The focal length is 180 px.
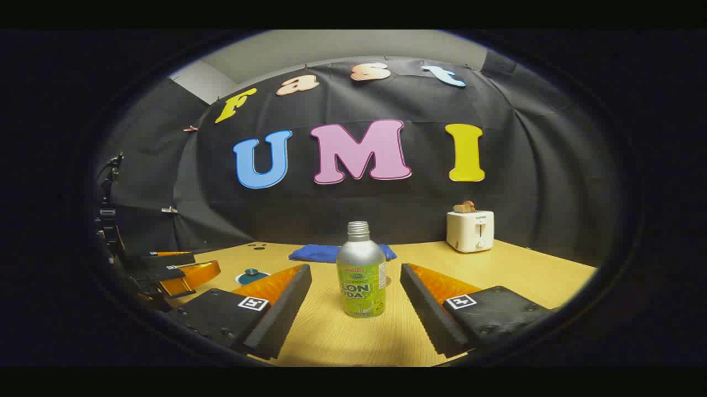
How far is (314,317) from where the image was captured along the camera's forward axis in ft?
0.726

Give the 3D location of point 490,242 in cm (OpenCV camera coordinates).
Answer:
(43.8, 14.3, 42.6)

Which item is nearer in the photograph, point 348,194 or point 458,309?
point 458,309

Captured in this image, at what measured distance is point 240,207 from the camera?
68.4 cm

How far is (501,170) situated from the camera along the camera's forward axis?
569 mm

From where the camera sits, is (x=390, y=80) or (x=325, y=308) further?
(x=390, y=80)

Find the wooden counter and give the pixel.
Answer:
[513, 275]

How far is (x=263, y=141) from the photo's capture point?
0.659m

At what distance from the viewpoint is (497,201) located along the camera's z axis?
591 millimetres

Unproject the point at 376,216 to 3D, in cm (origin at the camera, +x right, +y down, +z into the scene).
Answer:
(8.5, 6.2, 68.0)

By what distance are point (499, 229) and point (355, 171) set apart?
73.1 centimetres

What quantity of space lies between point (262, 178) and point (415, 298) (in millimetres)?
747

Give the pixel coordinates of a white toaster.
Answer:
(470, 231)

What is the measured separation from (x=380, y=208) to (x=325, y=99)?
585mm

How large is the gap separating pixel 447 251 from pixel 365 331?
0.456 m

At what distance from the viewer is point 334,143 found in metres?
0.638

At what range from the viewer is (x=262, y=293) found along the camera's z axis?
0.091 metres

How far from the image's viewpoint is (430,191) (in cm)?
63.6

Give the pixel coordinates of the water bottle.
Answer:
(361, 271)

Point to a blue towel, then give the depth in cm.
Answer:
[315, 253], 57.2 cm

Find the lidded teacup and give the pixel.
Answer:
[251, 275]

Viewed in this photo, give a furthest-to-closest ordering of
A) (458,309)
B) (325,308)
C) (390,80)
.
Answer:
(390,80), (325,308), (458,309)
